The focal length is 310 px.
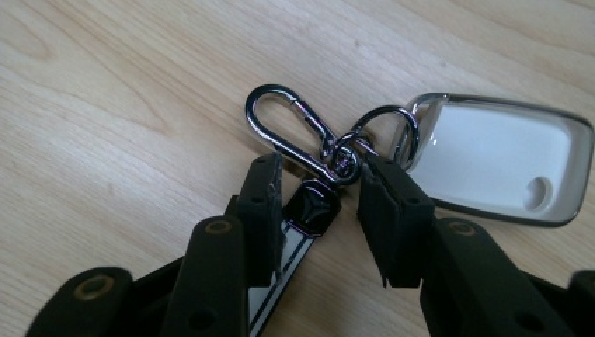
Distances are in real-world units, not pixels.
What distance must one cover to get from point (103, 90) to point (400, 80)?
0.11 meters

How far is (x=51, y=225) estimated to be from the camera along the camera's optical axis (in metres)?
0.11

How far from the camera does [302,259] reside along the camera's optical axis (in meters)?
0.12

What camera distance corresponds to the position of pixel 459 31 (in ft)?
0.37

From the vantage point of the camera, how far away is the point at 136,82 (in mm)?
110

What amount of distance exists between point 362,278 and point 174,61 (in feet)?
0.35

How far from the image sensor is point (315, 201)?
0.10m

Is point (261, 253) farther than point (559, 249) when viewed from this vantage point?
No

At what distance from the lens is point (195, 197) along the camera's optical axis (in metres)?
0.11

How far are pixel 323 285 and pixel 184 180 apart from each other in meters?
0.07

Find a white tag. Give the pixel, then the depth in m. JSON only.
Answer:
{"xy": [503, 164], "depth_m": 0.114}

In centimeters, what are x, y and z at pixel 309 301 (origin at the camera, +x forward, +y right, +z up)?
(11.5, 0.5, -5.0)

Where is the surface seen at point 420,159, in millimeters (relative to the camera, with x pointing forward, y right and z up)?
(113, 46, 3)

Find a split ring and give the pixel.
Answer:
(382, 129)

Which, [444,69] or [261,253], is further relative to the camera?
[444,69]

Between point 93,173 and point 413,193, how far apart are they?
4.30 inches

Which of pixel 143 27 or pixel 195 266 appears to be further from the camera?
pixel 143 27

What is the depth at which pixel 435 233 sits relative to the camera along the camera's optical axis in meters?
0.07

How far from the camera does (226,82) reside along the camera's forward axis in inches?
4.36

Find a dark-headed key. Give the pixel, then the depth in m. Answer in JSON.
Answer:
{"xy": [309, 211], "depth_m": 0.106}

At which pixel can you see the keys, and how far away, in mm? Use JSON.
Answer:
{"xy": [330, 164], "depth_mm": 98}

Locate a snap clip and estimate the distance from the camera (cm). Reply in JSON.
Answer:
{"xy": [284, 127], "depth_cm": 11.2}
